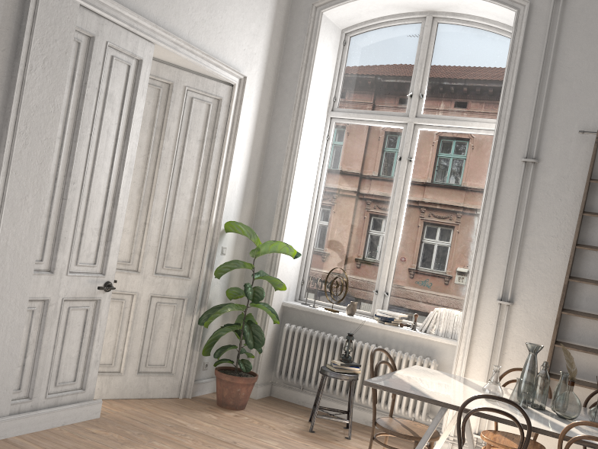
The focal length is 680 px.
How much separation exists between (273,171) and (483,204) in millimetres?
2042

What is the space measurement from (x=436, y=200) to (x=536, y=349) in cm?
222

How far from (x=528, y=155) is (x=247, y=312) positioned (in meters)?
2.93

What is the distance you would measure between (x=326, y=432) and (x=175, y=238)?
2094 millimetres

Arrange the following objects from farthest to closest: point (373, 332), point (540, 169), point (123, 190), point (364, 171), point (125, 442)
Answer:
point (364, 171)
point (373, 332)
point (540, 169)
point (123, 190)
point (125, 442)

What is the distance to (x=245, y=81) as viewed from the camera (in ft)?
19.9

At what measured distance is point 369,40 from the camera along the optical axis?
22.3 ft

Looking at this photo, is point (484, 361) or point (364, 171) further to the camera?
point (364, 171)

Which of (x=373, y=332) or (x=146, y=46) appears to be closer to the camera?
(x=146, y=46)

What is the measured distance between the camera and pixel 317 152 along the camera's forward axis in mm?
6808

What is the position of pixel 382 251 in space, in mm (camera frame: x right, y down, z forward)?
(804, 264, 6496)

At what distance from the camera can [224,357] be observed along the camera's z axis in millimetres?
6498

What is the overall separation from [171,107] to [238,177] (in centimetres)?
96

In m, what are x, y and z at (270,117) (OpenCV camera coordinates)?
(-0.28, -1.05, 6.61)

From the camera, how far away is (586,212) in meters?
5.23

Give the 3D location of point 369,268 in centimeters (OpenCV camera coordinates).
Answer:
(68, 43, 656)

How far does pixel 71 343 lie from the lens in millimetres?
4733

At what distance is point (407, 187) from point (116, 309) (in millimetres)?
2896

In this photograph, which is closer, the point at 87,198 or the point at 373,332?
the point at 87,198

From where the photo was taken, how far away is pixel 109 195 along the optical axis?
485cm

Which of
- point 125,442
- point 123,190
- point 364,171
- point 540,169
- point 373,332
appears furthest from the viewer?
point 364,171

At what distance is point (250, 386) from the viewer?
5891mm

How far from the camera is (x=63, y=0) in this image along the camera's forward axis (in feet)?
13.8
